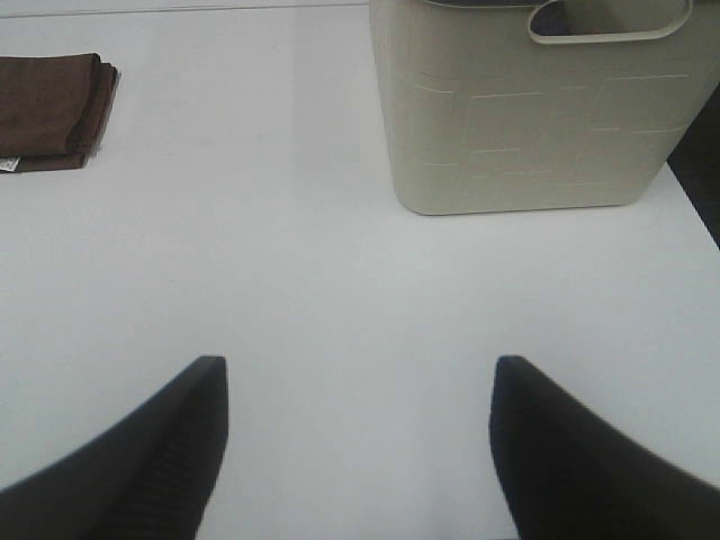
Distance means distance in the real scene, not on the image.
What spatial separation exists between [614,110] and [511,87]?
0.262 feet

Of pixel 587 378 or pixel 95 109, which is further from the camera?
pixel 95 109

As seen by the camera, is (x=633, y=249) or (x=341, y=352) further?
(x=633, y=249)

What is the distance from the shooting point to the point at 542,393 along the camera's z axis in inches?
3.93

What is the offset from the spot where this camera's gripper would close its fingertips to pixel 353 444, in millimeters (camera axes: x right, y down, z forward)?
(-4, 91, 234)

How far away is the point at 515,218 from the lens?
1.536 feet

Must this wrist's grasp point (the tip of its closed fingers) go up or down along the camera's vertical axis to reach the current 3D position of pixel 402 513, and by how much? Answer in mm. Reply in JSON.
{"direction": "down", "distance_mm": 122}

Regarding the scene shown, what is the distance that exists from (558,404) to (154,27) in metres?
0.672

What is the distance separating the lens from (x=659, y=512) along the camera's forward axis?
66mm

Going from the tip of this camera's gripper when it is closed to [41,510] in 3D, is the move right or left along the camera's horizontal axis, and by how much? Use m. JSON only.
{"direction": "left", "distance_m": 0.036}

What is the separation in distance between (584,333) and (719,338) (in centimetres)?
9.0

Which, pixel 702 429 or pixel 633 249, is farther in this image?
pixel 633 249

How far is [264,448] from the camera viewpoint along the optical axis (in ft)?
1.159

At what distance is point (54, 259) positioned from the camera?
1.460 feet

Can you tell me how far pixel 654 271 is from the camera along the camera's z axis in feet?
1.426

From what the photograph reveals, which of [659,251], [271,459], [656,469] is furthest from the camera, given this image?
[659,251]

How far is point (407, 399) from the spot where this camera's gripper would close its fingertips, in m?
0.262

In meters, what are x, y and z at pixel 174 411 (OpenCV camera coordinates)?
(-0.030, 0.026, 0.090)

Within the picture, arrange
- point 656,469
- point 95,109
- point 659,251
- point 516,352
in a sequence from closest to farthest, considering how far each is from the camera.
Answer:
point 656,469, point 516,352, point 659,251, point 95,109

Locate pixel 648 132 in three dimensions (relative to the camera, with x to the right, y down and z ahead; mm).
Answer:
(206, -85, 405)

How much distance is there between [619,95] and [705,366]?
0.633 feet

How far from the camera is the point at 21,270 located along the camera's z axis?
43.8cm

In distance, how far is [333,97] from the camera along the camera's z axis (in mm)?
568

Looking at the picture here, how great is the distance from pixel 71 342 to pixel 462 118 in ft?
1.029

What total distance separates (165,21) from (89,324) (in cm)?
40.1

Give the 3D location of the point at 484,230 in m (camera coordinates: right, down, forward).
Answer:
(0.102, -0.017, 0.461)

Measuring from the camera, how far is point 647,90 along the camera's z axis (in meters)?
0.374
